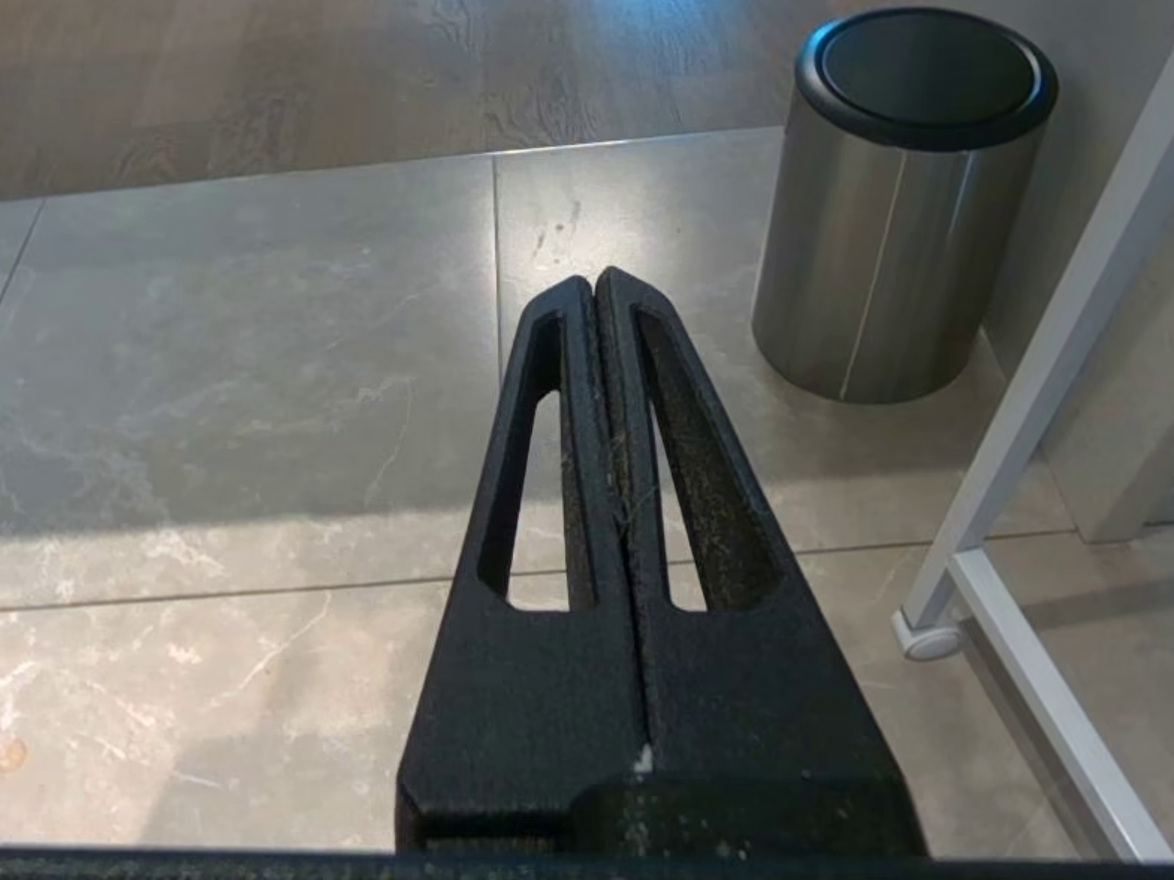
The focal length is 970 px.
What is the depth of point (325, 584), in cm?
84.3
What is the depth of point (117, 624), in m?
0.835
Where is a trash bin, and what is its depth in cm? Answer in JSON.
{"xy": [923, 84], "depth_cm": 76.6}
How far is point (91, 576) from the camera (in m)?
0.868
